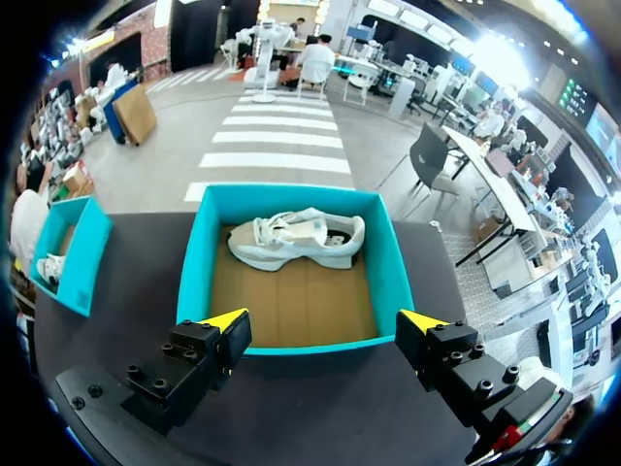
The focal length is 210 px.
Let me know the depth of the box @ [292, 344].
Roughly 362 millimetres from the viewpoint.
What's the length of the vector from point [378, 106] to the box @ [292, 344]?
My estimate is 4281 millimetres.
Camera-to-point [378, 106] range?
Its depth is about 3349 millimetres.
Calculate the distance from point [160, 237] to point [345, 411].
They're about 597 millimetres apart.
